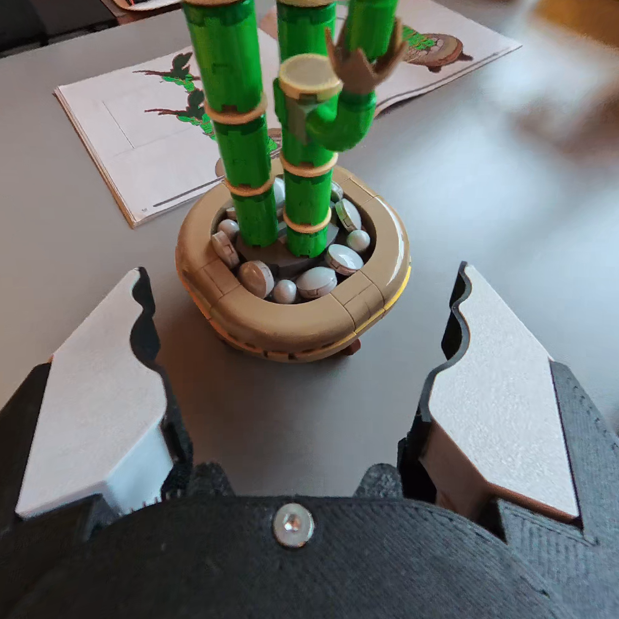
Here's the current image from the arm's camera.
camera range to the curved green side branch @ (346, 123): 72 millimetres
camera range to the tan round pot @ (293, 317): 126 millimetres
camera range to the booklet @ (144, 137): 244 millimetres
